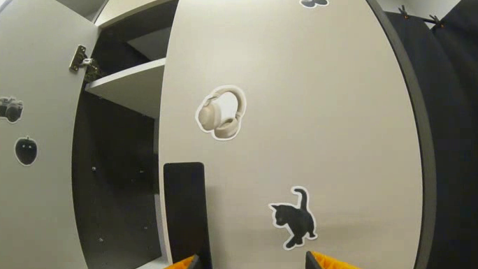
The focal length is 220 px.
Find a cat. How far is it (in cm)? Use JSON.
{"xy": [295, 217], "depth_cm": 17.5}
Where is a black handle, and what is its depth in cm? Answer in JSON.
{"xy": [186, 221], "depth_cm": 16.1}
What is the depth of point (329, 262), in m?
0.12
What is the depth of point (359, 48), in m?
0.18
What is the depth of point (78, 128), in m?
0.30
